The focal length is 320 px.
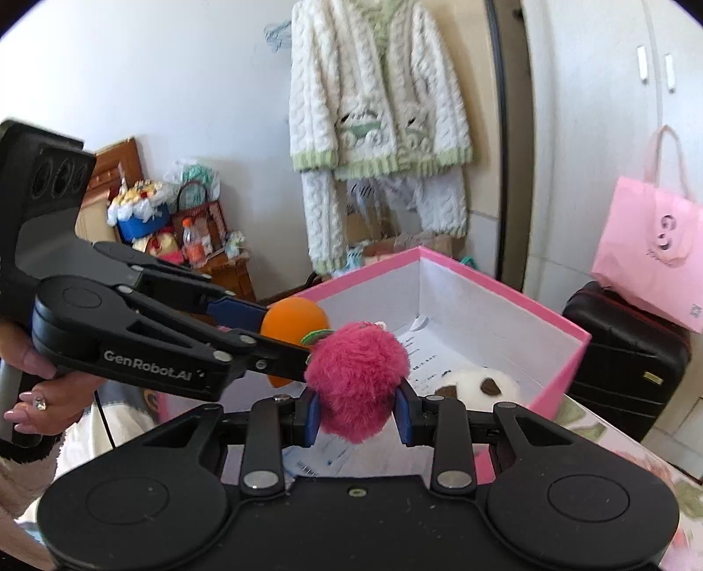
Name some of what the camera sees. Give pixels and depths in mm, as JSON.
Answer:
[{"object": "white plush toy", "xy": [478, 381], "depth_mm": 234}, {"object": "fuzzy pink strawberry", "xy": [357, 381], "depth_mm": 117}]

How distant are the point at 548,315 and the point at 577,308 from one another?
0.526 m

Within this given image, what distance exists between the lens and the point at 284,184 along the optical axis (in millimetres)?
1391

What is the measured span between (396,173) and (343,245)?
0.282 meters

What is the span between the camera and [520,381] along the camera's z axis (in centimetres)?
27.6

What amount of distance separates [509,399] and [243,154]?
138.9cm

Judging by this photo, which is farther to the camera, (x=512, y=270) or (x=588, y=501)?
(x=512, y=270)

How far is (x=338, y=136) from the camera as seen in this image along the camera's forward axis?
0.797 metres

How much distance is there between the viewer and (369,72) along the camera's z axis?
2.351ft

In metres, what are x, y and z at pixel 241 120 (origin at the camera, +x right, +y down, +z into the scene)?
(-0.484, -0.810, 1.149)

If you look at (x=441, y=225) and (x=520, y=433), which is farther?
(x=441, y=225)

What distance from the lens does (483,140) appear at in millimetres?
925

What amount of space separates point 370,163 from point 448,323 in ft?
2.115

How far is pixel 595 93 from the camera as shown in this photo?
486mm

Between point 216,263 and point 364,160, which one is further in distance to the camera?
point 216,263

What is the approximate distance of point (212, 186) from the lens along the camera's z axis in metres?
1.157

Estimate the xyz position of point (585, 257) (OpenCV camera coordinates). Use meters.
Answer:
(0.624, -0.149, 0.724)

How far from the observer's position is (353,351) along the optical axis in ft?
0.398
